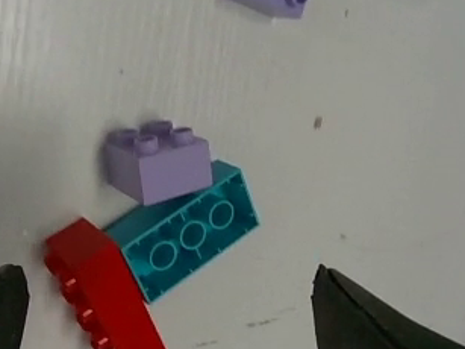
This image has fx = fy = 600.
- Camera distance of the light blue lego located at [170, 238]? Tell me briefly.
- The light blue lego located at [170, 238] sits about 0.256 meters away.
- gripper aperture needed for the lilac brick located at [156, 163]? Tell me briefly.
- It measures about 0.043 meters.
